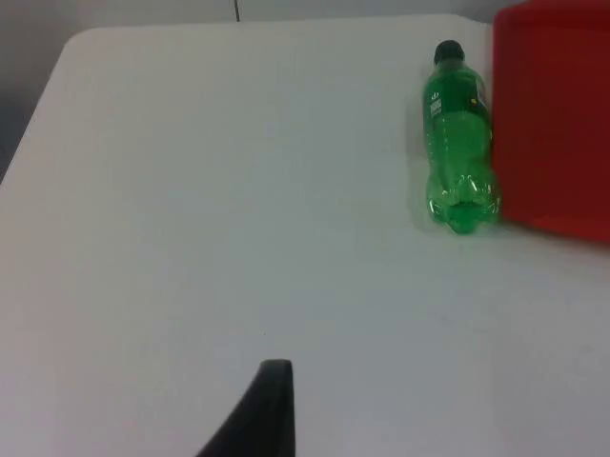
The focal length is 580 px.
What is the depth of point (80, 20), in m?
0.737
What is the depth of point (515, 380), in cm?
42.1
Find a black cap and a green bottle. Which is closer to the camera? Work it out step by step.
Black cap: at (450, 49), depth ≈ 62.3 cm
Green bottle: at (462, 194), depth ≈ 48.1 cm
Depths: 48.1 < 62.3
Closer: green bottle
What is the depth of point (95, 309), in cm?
47.3
